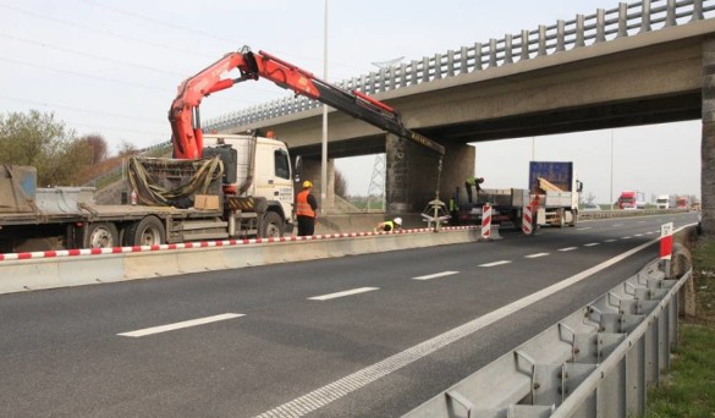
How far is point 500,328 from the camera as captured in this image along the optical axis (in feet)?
22.3

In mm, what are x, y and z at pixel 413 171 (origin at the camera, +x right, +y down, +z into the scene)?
(2820, -1869, 30491)

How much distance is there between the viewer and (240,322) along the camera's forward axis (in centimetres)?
671

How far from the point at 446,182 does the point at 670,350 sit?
27.3 metres

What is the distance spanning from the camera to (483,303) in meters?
8.37

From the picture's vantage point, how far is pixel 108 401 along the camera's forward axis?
4011mm

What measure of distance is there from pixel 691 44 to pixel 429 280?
13.4 meters

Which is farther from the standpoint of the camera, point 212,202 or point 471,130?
point 471,130

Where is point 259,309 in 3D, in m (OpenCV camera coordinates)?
(-1.20, 1.24, 7.50)

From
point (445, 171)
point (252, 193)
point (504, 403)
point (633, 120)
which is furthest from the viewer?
point (445, 171)

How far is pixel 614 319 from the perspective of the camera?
465 cm

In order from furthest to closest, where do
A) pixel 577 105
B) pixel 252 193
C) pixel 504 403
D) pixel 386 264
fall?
pixel 577 105
pixel 252 193
pixel 386 264
pixel 504 403

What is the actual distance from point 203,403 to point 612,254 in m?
15.3

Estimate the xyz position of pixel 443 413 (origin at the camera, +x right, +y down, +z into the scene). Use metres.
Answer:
(0.35, 0.83, 2.47)

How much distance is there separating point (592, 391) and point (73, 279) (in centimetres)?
865

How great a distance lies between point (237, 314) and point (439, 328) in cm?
234

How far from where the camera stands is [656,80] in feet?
64.5

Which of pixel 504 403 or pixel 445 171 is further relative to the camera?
pixel 445 171

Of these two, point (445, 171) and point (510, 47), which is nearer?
point (510, 47)

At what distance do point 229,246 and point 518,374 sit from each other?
964 centimetres

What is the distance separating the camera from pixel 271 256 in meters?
13.4

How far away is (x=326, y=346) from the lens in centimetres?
570

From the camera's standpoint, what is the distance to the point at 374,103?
22058 mm
